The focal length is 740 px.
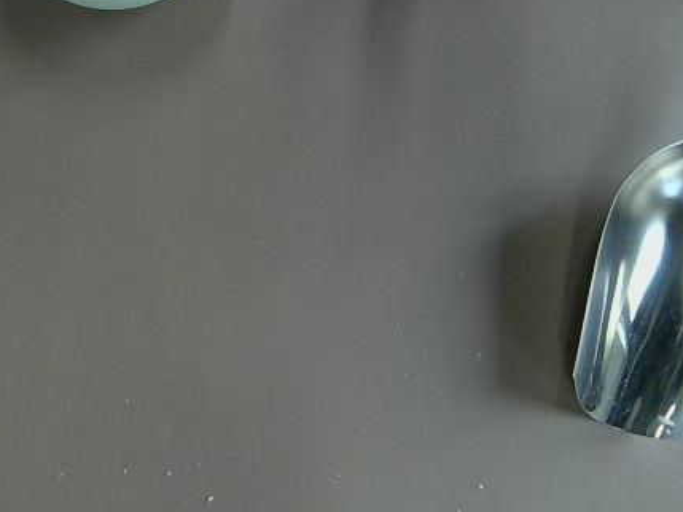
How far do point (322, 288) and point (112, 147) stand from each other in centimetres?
13.9

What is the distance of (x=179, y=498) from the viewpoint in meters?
0.370

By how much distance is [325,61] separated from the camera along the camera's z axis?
1.320ft

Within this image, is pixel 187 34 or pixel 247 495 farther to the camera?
pixel 187 34

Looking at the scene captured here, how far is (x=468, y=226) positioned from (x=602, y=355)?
9.0cm

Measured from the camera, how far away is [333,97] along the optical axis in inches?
15.73

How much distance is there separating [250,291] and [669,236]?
8.20 inches

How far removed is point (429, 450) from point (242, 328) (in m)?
0.112

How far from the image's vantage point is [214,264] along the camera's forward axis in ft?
1.266

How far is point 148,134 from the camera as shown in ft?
1.295

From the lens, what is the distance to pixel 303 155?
0.395 metres

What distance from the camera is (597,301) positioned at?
359 millimetres

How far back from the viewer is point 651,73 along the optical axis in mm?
404

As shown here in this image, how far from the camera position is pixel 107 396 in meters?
0.376

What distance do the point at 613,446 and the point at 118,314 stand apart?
0.258 metres

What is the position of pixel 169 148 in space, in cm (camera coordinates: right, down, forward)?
(-9.4, -5.9, 39.4)

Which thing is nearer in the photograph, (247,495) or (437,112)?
(247,495)

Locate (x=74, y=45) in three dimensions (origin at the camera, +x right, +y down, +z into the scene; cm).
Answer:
(-15.1, -11.9, 40.1)

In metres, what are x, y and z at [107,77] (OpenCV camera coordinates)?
(-0.130, -0.100, 0.399)

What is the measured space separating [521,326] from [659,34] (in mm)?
178
